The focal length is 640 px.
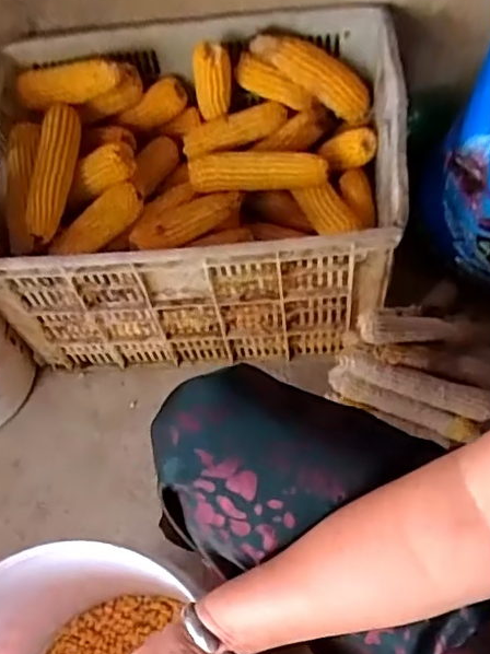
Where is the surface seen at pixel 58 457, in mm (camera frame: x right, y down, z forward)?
(-301, 216, 1000)

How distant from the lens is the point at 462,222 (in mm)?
940

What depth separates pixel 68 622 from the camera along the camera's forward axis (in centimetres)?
71.5

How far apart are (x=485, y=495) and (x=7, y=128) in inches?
36.38

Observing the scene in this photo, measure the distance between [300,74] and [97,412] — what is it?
602mm

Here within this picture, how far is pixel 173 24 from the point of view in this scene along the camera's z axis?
1.083 m

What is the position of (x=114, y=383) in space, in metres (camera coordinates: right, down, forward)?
(-0.219, 0.103, 1.063)

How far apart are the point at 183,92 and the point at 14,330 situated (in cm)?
44.6

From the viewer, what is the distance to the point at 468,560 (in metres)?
0.357

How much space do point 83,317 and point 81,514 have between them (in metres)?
0.299

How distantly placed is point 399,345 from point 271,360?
25.0 cm

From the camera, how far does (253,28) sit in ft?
3.493

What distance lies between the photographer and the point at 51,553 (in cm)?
56.6

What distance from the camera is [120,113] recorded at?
3.483 feet

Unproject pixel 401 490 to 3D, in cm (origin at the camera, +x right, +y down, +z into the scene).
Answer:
(9.8, 10.5, 38.9)

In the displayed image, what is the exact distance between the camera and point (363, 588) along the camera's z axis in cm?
37.9

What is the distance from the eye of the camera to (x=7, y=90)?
1041 mm

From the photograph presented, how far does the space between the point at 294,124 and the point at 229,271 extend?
1.157 feet
